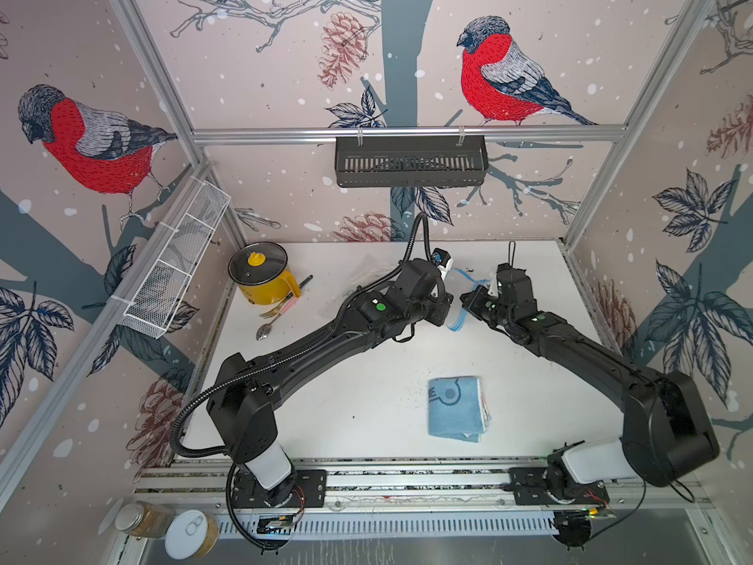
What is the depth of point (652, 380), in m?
0.465
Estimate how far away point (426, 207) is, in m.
1.178
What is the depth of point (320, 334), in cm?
50.3
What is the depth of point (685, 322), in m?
0.752
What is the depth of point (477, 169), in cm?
94.2
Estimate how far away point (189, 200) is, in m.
0.866
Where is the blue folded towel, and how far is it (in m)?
(459, 409), 0.841 m
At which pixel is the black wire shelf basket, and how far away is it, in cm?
(363, 161), 95.6 cm
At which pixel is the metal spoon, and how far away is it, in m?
(264, 331), 1.010 m
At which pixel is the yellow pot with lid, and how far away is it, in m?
(262, 274), 0.983 m
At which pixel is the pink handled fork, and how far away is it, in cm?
(268, 323), 100.9 cm
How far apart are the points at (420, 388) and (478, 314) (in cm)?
26.0
